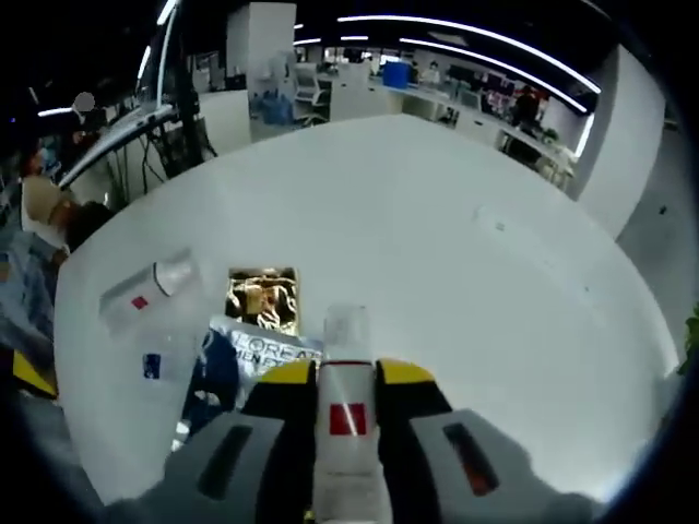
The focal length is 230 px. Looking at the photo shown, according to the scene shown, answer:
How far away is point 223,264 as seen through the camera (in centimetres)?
19.7

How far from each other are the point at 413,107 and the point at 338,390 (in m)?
3.28

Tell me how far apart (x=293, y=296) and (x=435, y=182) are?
0.968ft

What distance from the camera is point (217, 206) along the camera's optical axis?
0.848 ft

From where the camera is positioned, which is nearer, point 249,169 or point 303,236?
point 303,236

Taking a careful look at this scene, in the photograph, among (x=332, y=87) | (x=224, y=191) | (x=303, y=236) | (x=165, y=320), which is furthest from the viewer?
(x=332, y=87)

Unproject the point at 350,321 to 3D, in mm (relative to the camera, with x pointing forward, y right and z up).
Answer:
(123, 2, -34)

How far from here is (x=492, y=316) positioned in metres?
0.18

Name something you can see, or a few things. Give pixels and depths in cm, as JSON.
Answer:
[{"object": "white tube", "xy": [345, 420], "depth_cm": 7.8}, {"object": "table", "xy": [459, 284], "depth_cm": 20.4}]

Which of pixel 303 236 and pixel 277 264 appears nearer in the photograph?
pixel 277 264

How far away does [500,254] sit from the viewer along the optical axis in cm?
24.0

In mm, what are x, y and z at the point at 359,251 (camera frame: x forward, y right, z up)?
(222, 12, 8)

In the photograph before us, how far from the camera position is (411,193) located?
30.9 cm

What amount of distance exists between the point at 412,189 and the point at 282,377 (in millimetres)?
306

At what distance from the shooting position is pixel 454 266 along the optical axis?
219 mm

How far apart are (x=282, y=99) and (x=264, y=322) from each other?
360.6 cm

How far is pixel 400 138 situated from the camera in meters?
0.50

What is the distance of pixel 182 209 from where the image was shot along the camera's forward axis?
25.4cm
